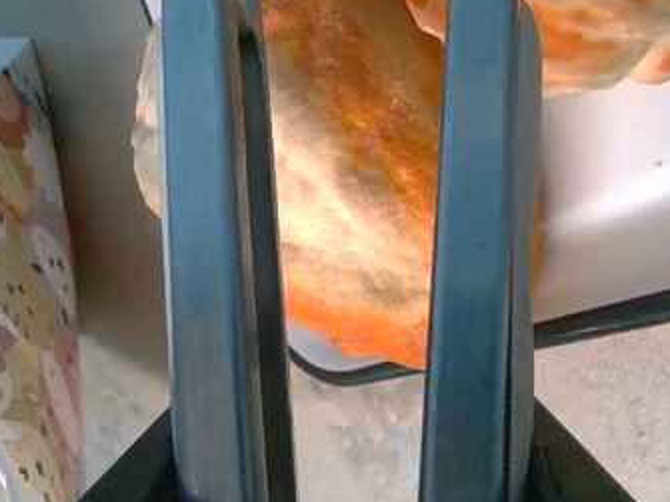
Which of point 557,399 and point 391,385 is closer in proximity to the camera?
point 557,399

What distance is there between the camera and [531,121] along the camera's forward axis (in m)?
0.084

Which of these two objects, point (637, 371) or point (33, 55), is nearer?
point (637, 371)

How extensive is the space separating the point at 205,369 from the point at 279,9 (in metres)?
0.118

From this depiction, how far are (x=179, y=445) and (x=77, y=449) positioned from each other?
30.4cm

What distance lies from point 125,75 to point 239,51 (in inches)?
12.21

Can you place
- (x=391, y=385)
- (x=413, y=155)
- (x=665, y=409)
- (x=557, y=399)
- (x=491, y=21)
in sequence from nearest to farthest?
(x=491, y=21), (x=413, y=155), (x=665, y=409), (x=557, y=399), (x=391, y=385)

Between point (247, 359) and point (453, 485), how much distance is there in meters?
0.023

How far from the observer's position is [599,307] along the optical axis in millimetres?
175

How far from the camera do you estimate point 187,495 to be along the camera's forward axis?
0.256ft

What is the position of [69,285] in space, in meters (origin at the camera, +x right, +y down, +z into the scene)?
(-0.141, 0.017, 0.419)

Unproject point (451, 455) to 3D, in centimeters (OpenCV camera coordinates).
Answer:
(1.1, 2.0, 7.8)

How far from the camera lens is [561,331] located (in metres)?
0.184

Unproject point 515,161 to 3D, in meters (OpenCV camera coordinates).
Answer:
(0.018, -0.009, 0.079)

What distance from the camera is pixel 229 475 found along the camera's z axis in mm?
77

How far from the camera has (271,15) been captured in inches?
6.94

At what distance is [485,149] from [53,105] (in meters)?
0.435

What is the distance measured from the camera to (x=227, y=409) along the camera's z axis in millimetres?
78

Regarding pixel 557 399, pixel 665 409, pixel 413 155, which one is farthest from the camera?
pixel 557 399

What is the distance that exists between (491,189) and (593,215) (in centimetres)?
11.3

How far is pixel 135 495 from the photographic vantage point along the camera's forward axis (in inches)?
2.98

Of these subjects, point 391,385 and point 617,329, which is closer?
point 617,329

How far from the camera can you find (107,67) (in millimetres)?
387
